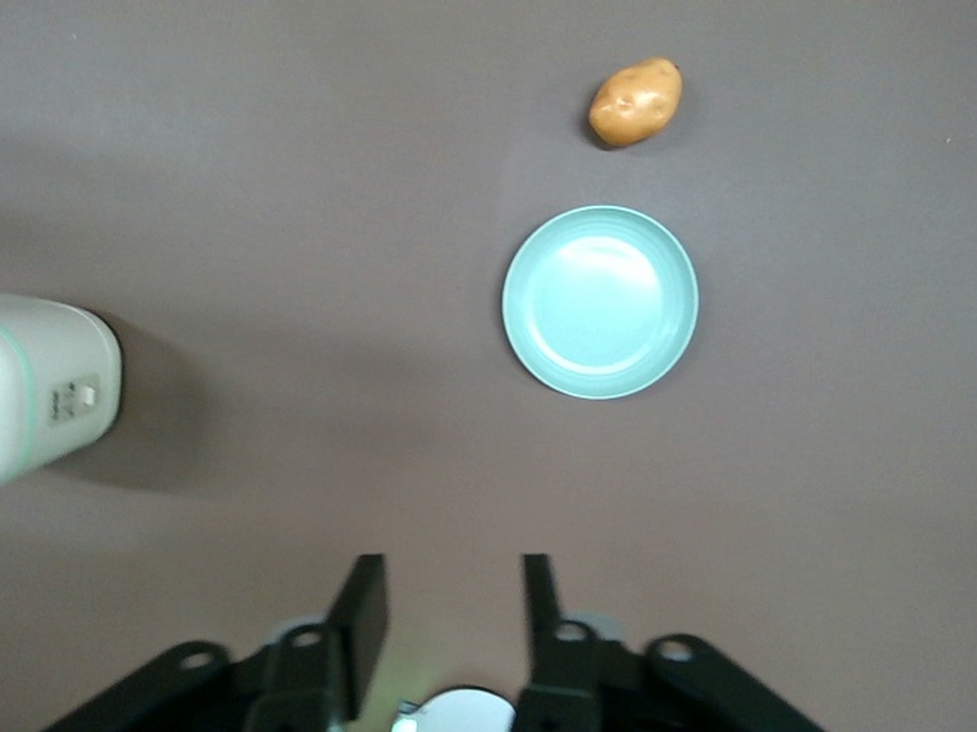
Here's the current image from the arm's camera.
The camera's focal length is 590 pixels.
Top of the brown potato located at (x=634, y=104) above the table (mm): 52
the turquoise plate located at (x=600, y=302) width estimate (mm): 198
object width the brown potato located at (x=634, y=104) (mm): 89
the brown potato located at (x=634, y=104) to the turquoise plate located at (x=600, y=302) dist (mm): 192
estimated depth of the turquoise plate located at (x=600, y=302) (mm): 617
